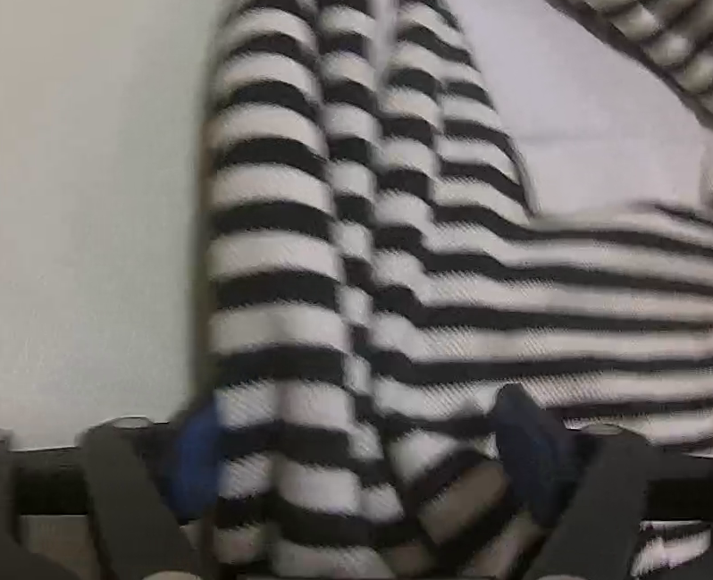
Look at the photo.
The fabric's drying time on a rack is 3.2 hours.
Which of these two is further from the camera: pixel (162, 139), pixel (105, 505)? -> pixel (162, 139)
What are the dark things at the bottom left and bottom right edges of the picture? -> The gripper's fingers
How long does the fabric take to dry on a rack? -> 3.2 hours
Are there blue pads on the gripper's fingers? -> Yes, there are.
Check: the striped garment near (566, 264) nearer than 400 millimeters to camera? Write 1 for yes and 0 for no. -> 1
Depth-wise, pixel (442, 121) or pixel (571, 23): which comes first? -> pixel (442, 121)
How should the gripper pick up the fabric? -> Pinch a raised fold gently between the fingers and lift slowly so it doesn't snag or stretch.
